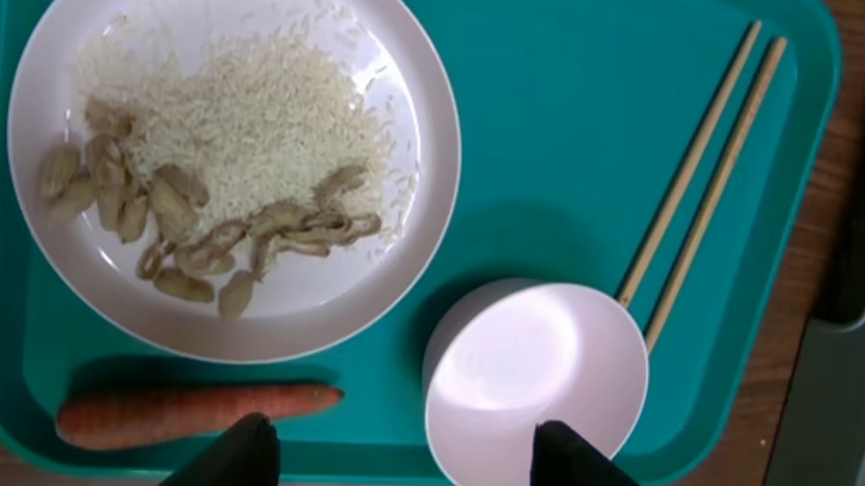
To slide the carrot away from the centre of the photo, which side of it should you push on, left or right? Answer in JSON.

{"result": "right"}

If the carrot were pushed to the left in the image, would it end up nearer the photo's centre? Answer in JSON.

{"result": "no"}

